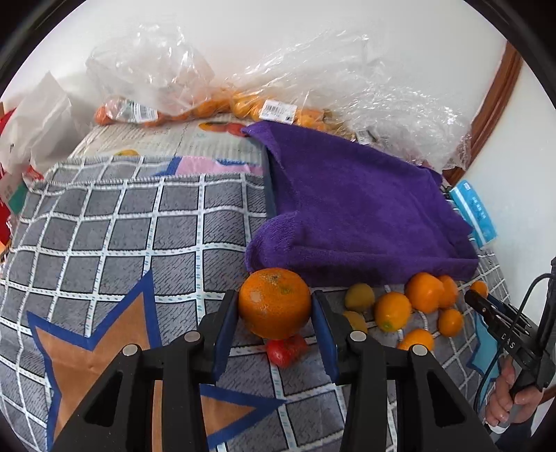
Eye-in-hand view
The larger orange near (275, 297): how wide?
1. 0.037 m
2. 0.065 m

1

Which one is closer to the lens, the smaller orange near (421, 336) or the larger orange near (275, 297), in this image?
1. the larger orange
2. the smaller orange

1

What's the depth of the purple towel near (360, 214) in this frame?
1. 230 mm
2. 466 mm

1

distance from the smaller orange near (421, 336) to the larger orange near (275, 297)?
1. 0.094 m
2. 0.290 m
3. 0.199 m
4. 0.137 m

4

